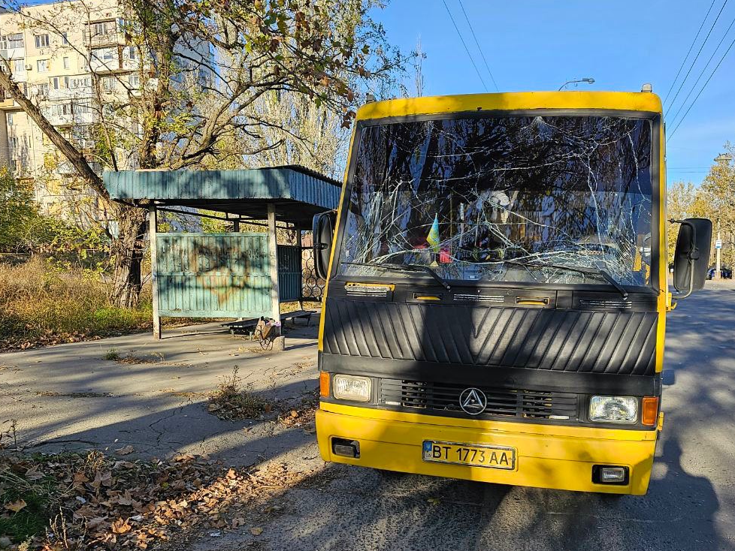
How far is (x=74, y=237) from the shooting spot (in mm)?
14591

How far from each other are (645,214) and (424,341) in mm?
1575

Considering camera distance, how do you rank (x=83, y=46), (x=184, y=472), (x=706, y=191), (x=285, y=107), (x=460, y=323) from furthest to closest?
(x=706, y=191) → (x=285, y=107) → (x=83, y=46) → (x=184, y=472) → (x=460, y=323)

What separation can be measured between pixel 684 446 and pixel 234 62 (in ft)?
45.7

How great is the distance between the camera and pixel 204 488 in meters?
3.99

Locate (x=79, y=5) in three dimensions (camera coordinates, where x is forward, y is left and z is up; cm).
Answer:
(1502, 740, 695)

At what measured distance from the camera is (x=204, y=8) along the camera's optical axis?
6.20m

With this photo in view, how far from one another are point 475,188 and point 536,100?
0.70 meters

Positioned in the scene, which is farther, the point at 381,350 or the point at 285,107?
the point at 285,107

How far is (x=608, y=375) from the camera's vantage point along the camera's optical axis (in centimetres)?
287

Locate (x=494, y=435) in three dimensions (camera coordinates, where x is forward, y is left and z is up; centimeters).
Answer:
(303, -74, -94)

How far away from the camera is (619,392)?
2856 mm

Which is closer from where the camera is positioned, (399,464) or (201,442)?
(399,464)

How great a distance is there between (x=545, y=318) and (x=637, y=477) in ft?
3.38

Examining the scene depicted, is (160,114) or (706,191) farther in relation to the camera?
(706,191)

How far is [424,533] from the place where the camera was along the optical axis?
3340 mm

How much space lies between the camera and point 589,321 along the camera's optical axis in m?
2.92

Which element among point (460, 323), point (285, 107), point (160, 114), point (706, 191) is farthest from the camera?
point (706, 191)

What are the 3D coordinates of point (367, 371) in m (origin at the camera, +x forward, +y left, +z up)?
(3.33, -0.01, -0.61)

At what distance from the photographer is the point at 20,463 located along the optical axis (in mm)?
3928

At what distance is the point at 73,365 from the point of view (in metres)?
8.44

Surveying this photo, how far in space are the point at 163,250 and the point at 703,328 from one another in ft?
42.5

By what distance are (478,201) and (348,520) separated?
2300 mm
